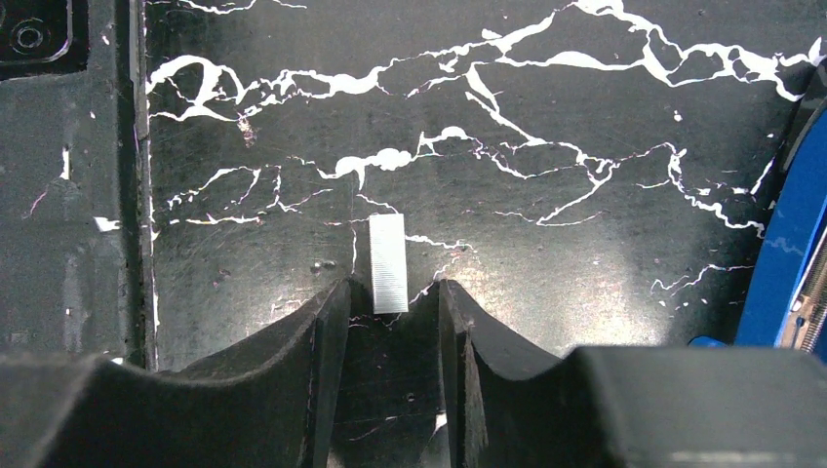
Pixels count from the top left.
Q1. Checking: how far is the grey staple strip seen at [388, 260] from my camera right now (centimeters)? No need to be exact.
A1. It's 16 centimeters away.

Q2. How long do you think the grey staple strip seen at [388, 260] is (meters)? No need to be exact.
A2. I'd guess 0.04 meters.

